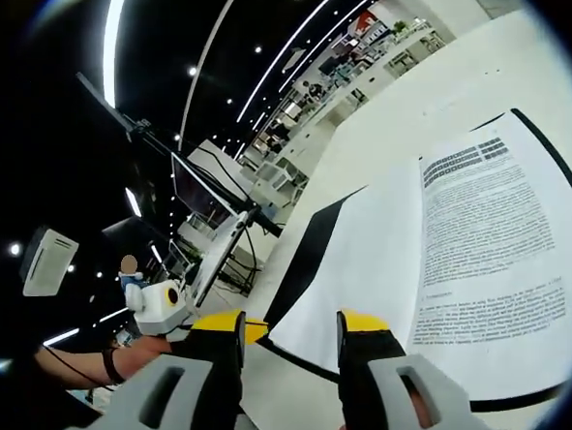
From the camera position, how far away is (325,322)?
0.221 meters

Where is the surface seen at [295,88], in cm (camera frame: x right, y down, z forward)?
(27.3, -366.8, 511.5)

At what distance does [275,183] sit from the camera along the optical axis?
341.6 cm

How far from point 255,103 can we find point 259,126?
0.706m

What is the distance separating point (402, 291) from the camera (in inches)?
6.27

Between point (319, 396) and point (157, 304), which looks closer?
point (319, 396)

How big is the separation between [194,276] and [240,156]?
522.3 cm

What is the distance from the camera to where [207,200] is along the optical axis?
52.8 centimetres

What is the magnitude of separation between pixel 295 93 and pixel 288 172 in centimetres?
344.5

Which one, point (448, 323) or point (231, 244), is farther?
point (231, 244)

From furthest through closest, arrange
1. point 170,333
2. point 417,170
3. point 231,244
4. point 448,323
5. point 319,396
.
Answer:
point 231,244
point 417,170
point 170,333
point 319,396
point 448,323

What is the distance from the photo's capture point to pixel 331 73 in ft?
14.627

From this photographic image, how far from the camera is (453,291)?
11.2 centimetres

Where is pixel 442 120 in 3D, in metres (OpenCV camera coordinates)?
(0.281, -0.175, 0.258)

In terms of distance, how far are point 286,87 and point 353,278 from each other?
614.9 centimetres

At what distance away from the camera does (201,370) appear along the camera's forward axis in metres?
0.049

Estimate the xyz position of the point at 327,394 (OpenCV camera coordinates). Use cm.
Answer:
(4.1, 17.7, 14.1)

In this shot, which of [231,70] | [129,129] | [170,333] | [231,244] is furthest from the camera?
[231,70]

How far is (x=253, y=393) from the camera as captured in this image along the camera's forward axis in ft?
0.707

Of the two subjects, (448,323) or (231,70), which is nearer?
(448,323)

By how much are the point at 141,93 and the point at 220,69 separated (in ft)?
5.632

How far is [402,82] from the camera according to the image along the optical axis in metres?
0.593

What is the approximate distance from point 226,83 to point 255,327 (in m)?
4.716
